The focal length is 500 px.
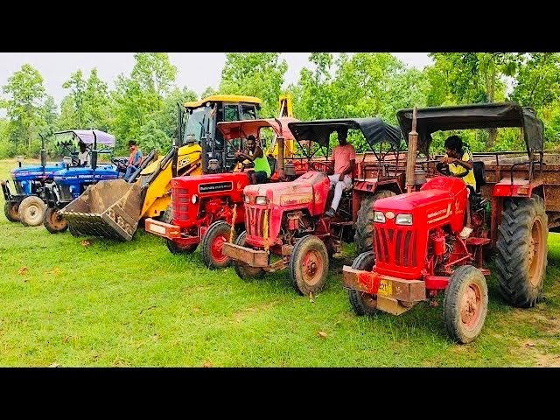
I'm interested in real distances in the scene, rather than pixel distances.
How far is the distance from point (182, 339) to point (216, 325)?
525 mm

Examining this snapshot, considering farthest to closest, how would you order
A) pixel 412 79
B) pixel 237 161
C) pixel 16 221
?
pixel 412 79 > pixel 16 221 > pixel 237 161

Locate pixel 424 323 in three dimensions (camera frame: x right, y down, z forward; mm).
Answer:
(1559, 1220, 5383)

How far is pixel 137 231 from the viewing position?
33.4 feet

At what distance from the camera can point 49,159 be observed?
14.9 meters

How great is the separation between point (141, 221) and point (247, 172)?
8.58 ft

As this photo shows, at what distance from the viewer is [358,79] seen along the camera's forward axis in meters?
18.0

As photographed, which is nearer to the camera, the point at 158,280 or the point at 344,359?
the point at 344,359

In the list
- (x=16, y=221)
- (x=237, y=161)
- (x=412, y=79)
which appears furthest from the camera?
(x=412, y=79)

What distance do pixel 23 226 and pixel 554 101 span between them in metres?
13.1

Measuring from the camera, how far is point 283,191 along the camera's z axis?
658 cm

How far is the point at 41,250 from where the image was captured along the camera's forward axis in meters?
9.27

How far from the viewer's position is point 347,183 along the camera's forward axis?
7379mm

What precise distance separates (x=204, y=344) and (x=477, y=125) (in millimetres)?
4135

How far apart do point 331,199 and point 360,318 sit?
229cm

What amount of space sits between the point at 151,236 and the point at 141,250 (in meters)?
1.01

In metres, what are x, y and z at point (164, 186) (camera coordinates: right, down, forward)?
(-2.23, -0.45, 9.63)

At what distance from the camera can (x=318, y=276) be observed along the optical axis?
6594 millimetres

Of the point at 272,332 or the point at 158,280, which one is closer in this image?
the point at 272,332

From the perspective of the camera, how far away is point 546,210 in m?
6.60

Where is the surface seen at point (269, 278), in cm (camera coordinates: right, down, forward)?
(-14, 99, 717)

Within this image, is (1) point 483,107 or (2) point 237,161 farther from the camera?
(2) point 237,161

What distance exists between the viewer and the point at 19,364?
4.63m
